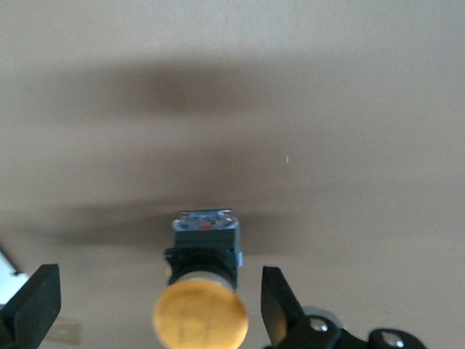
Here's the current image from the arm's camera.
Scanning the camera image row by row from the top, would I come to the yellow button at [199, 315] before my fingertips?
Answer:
No.
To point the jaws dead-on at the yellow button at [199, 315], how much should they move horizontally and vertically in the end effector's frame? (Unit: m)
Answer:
0.015 metres right, 0.001 metres down.
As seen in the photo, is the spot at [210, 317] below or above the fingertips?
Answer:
Below.
